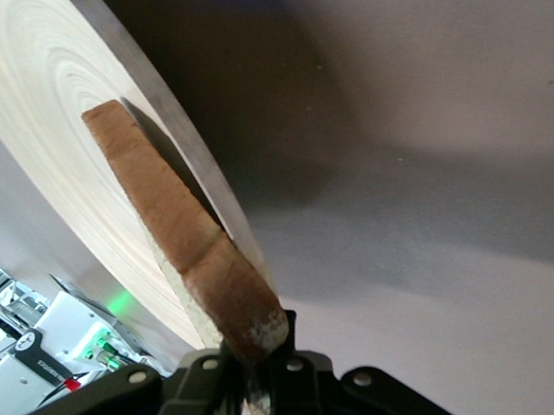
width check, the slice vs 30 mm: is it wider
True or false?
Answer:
False.
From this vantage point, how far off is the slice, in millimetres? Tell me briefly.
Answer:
Estimated at 126 mm.
